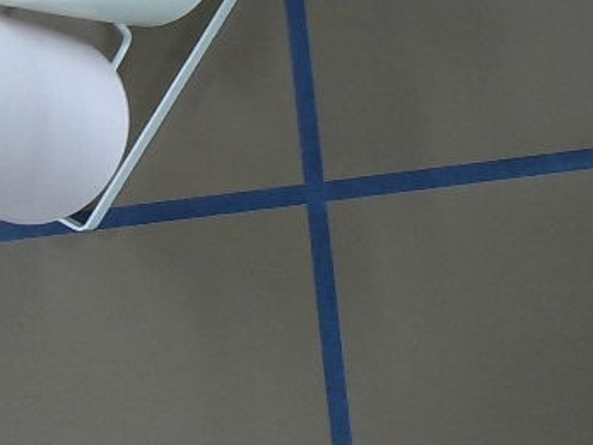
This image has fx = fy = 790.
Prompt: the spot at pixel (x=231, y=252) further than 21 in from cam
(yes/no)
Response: no

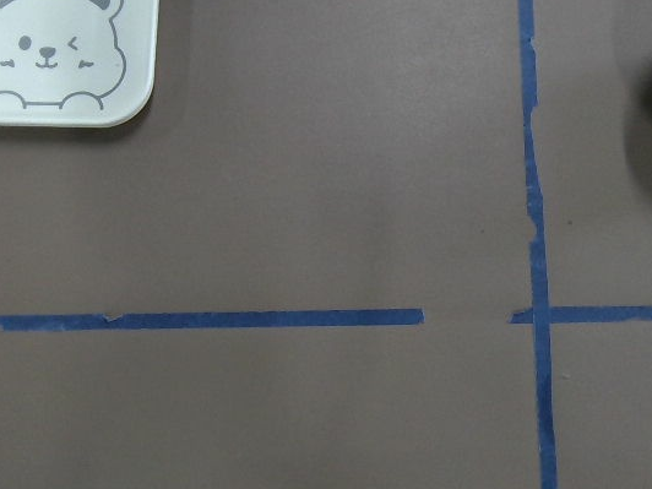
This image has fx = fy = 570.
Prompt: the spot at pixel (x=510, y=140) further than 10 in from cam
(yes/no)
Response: yes

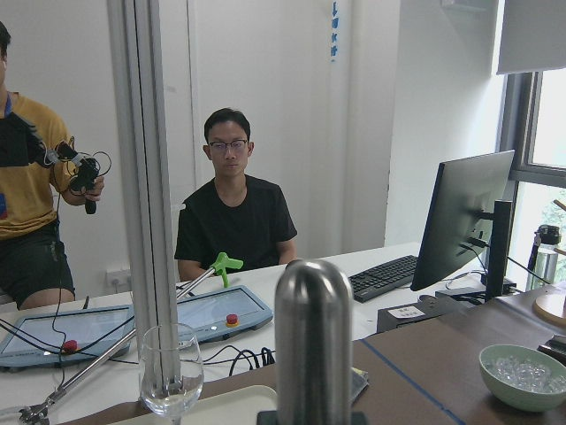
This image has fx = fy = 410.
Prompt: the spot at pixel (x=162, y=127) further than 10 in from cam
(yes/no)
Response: yes

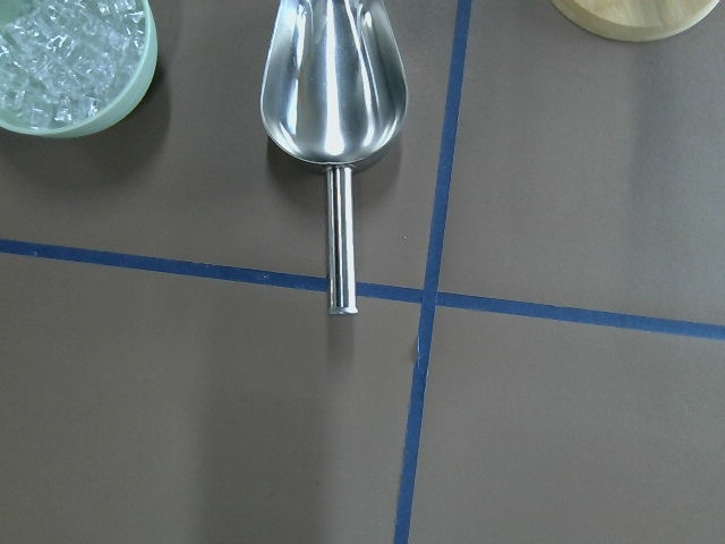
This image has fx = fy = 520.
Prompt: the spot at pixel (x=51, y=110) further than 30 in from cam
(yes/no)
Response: no

